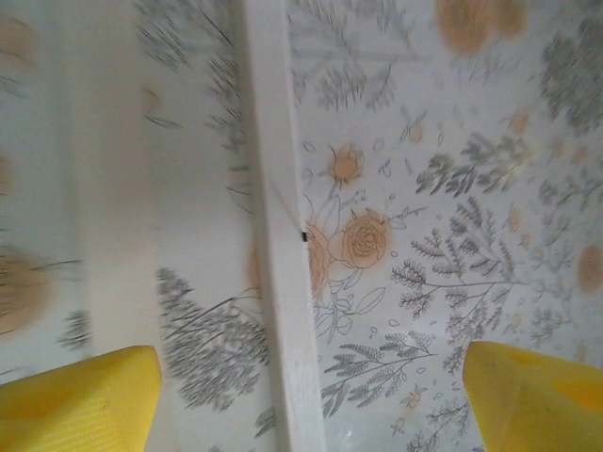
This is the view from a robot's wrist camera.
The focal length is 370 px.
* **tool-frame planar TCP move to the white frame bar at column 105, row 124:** 7 centimetres to the left; 5 centimetres up
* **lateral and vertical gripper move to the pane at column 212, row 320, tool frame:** 4 centimetres to the left; 3 centimetres down
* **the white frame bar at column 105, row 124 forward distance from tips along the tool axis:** 6 centimetres
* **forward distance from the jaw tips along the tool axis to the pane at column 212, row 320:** 5 centimetres
